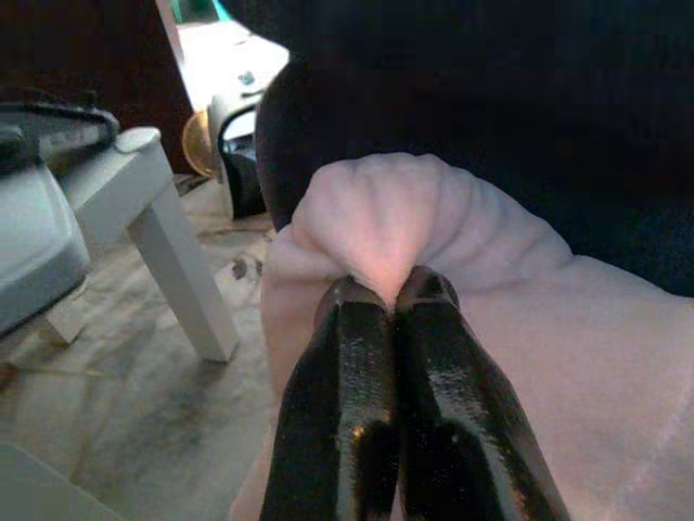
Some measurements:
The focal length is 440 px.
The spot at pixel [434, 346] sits 65mm from the camera.
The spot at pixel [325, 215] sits 98mm from the camera.
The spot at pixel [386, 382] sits 61mm from the camera.
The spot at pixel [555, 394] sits 91mm from the camera.
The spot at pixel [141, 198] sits 472mm from the camera.
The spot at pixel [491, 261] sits 119mm from the camera.
